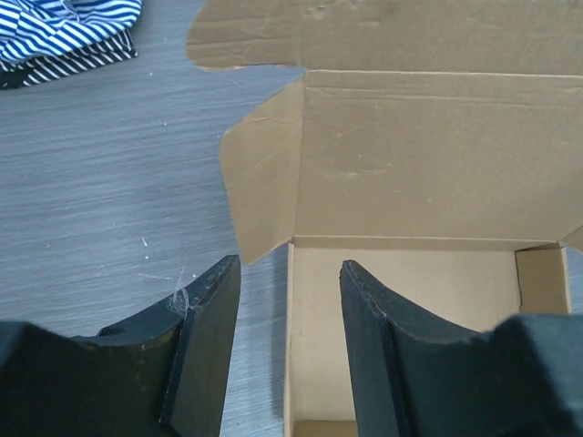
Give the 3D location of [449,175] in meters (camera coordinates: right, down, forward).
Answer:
(0.111, -0.032, 0.250)

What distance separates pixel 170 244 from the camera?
1.292 ft

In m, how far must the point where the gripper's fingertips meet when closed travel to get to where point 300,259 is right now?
0.247

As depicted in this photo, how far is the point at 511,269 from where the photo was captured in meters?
0.406

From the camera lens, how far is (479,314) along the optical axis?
0.392 meters

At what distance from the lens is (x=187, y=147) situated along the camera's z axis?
1.389 ft

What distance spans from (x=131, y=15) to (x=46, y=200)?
0.240m

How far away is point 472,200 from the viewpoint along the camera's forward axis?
28.5 centimetres

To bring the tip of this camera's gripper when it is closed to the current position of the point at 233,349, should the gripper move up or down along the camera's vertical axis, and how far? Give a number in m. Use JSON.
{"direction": "down", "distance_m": 0.119}

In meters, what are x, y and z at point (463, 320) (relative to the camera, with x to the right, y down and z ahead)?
(0.188, 0.111, 0.389)

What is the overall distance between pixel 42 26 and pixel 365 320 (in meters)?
0.470

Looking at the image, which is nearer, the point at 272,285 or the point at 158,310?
the point at 158,310

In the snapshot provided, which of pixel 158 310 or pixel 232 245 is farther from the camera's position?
pixel 232 245

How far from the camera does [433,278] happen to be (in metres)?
0.398

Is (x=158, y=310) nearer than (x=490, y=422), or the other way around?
(x=490, y=422)

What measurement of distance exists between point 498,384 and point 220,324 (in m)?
0.084

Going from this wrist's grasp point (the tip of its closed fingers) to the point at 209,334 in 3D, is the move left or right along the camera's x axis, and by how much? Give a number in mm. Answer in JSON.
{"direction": "left", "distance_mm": 20}

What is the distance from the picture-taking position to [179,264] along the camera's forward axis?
390 millimetres

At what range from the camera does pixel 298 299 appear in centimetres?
38.6

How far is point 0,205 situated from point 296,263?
330mm

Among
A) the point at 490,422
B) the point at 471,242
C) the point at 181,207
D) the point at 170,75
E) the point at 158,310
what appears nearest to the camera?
the point at 490,422

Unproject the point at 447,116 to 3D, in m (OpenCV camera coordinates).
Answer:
(0.086, -0.057, 0.196)

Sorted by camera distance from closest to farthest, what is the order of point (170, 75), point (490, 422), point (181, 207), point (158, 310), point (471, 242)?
point (490, 422) → point (158, 310) → point (471, 242) → point (181, 207) → point (170, 75)

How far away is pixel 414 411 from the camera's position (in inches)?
2.57

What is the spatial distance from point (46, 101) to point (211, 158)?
0.681 feet

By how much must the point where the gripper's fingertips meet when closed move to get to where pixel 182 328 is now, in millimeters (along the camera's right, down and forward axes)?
(-22, 7, -72)

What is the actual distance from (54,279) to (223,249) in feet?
0.587
